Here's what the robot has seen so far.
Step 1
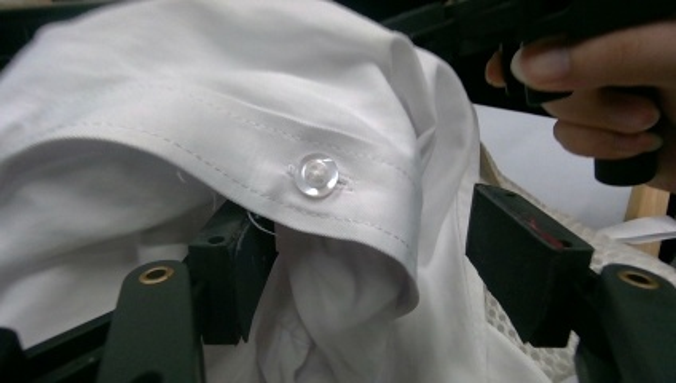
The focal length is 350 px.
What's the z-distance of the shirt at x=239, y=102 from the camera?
around 8.3cm
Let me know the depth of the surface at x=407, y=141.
around 8.4cm
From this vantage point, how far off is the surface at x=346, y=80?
around 9.0cm
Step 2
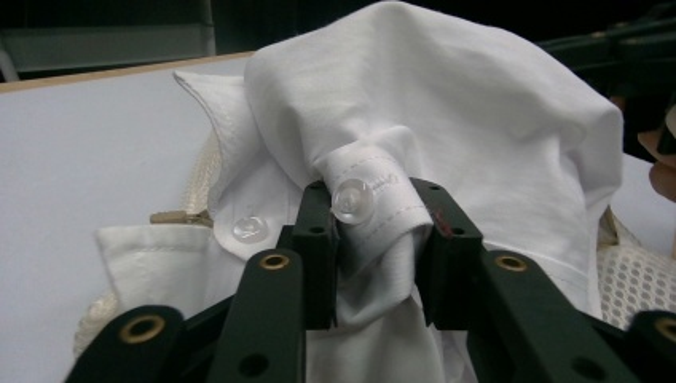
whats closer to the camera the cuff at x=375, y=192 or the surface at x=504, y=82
the cuff at x=375, y=192
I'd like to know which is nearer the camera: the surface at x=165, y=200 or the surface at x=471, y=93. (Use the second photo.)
the surface at x=471, y=93
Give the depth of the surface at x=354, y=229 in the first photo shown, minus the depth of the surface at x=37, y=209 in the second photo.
-13.3cm
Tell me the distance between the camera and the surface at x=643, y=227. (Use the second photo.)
around 30.7cm
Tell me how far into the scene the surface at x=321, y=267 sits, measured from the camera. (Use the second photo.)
around 7.4cm
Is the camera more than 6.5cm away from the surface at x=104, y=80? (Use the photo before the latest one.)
yep
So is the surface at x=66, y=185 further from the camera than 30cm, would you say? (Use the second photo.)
nope
